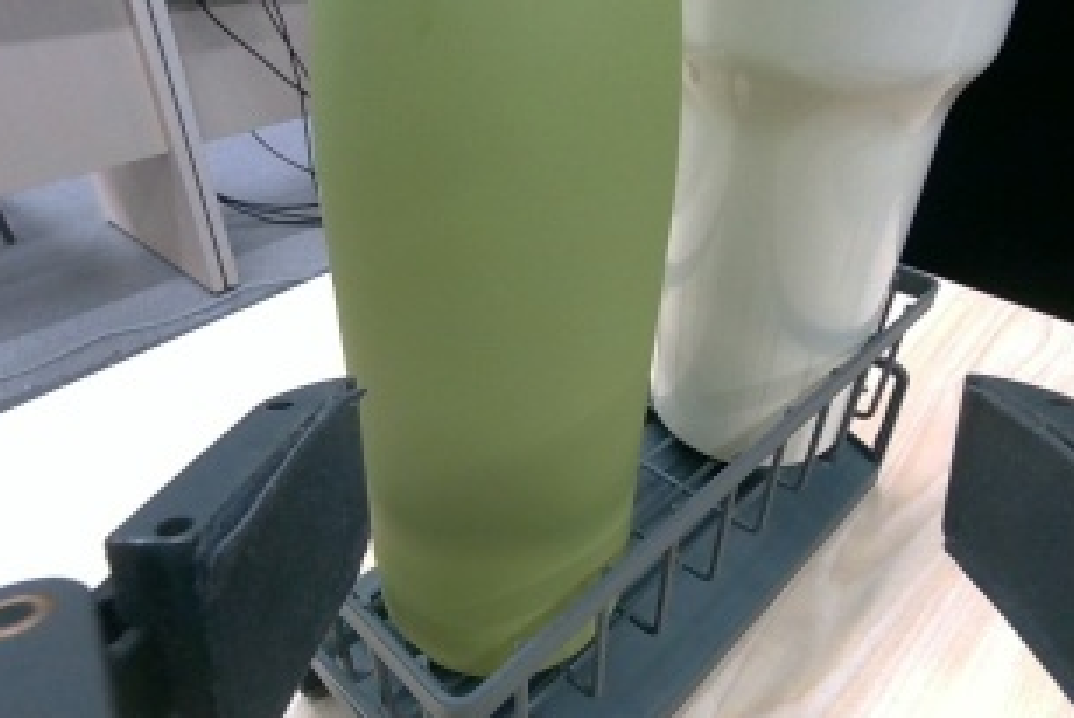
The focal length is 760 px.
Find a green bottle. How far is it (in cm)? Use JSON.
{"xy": [498, 43], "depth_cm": 10.9}
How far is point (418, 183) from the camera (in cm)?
12.0
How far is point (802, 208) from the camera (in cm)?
21.6
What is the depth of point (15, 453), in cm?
33.9
